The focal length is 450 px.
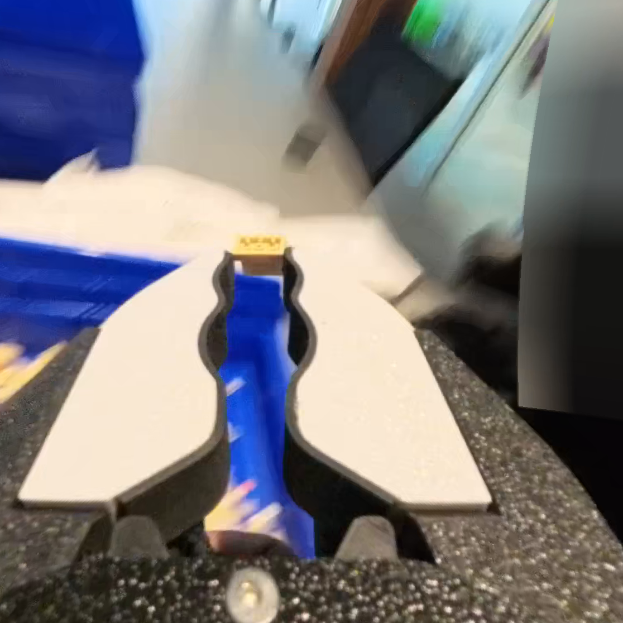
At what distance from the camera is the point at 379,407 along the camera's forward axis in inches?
3.13

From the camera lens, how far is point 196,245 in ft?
1.322

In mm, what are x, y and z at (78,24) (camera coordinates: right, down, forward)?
(-194, -237, 340)

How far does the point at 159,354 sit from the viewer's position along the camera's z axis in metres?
0.084

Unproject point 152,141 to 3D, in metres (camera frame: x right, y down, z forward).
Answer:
(-0.245, -0.258, 0.643)

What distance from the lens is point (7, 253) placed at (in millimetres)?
252

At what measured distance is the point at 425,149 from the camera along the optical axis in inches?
123.57

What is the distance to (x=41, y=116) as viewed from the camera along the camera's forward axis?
376mm

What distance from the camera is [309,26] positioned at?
10.866ft

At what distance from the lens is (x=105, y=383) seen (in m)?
0.077

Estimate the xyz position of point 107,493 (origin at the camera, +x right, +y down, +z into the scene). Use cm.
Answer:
(-2.9, 2.5, 6.1)

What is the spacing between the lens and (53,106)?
37.3 centimetres
